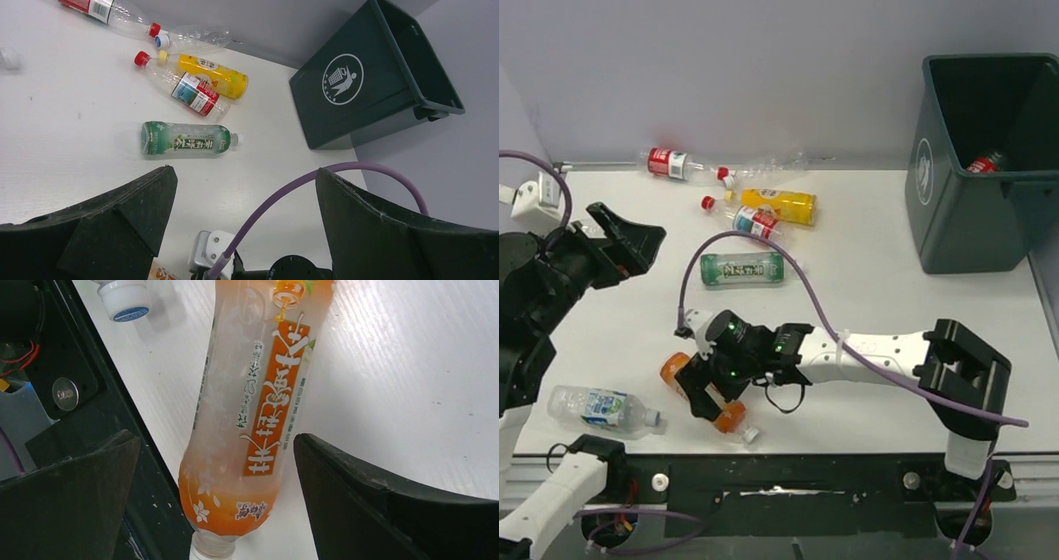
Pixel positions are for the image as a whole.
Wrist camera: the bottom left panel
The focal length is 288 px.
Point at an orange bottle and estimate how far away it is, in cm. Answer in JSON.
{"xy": [259, 363], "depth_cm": 14.1}
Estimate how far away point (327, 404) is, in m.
0.192
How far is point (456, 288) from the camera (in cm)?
15.9
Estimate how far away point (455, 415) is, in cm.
16.9
